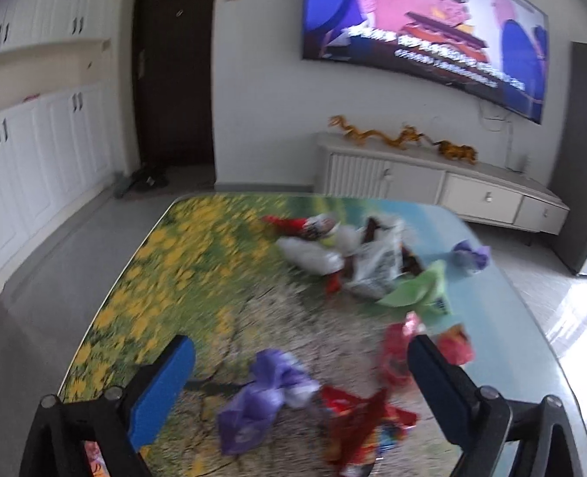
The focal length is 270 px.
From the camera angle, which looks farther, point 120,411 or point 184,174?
point 184,174

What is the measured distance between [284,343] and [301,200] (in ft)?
1.016

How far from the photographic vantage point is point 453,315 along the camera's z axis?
0.264 metres

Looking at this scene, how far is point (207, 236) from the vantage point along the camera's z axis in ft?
1.280

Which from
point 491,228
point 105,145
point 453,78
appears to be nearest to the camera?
point 453,78

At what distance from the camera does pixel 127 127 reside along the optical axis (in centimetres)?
181.2

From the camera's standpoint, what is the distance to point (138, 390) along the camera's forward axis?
0.063m

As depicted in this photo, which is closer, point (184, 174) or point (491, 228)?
point (491, 228)

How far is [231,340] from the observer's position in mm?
239

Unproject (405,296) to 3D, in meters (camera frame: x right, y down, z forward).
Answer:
(0.112, 0.057, 0.245)

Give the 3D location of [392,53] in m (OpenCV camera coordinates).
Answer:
(0.477, -0.931, 1.020)

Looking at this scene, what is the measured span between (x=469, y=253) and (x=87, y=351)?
0.506 m

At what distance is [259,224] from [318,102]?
1.099 m

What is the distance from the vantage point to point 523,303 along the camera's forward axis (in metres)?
0.273

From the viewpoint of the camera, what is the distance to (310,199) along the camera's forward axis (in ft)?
1.643

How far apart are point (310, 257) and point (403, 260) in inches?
4.71

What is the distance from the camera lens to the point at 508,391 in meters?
0.171

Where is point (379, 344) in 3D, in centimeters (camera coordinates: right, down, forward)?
(8.4, 10.3, 23.7)

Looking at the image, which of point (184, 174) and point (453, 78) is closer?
point (453, 78)

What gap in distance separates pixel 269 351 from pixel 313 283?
0.468 ft

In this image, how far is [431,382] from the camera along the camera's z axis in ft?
0.248

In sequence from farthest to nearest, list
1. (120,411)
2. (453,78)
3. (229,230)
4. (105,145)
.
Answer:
(105,145) → (453,78) → (229,230) → (120,411)

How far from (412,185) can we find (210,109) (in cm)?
157.3
